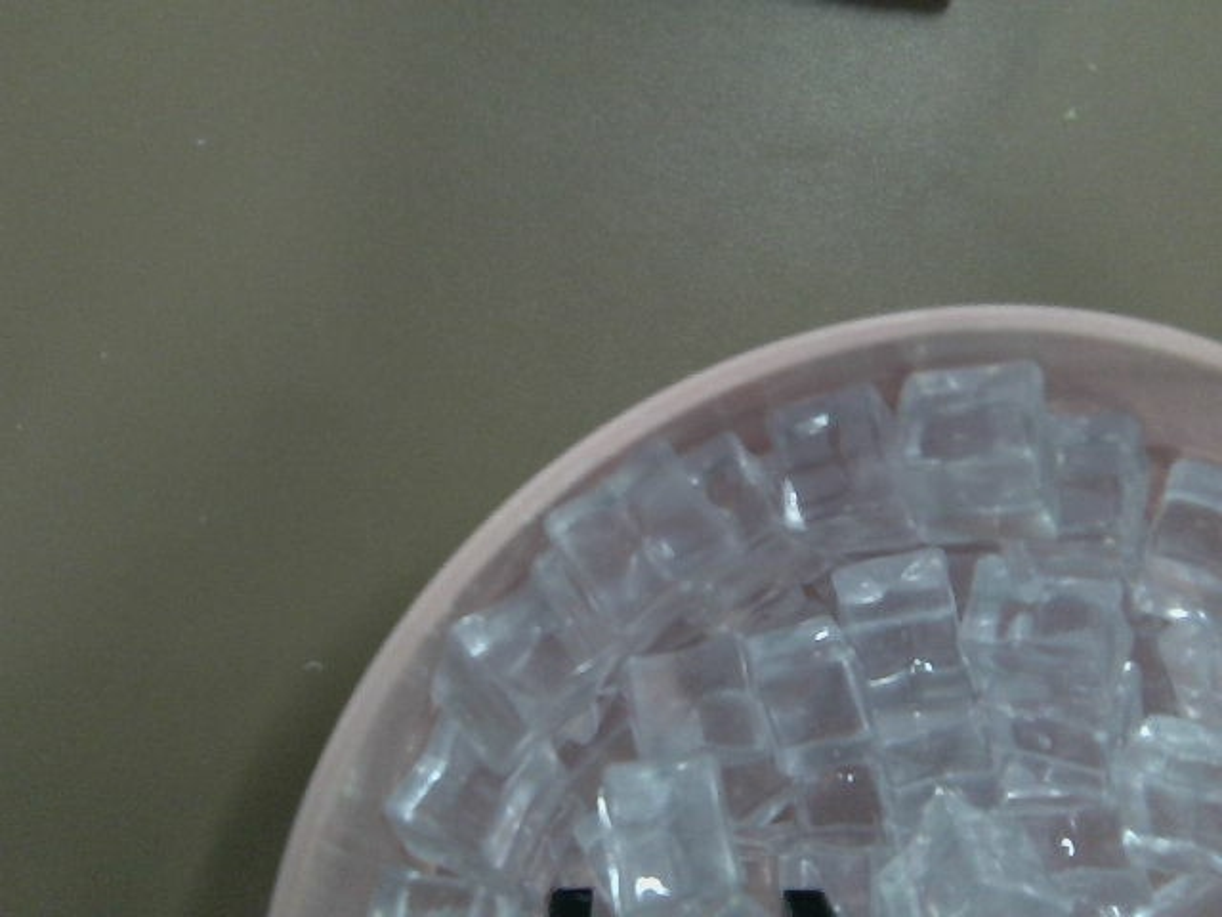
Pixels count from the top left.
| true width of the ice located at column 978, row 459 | 0.9 in. |
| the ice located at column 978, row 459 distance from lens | 5.3 in. |
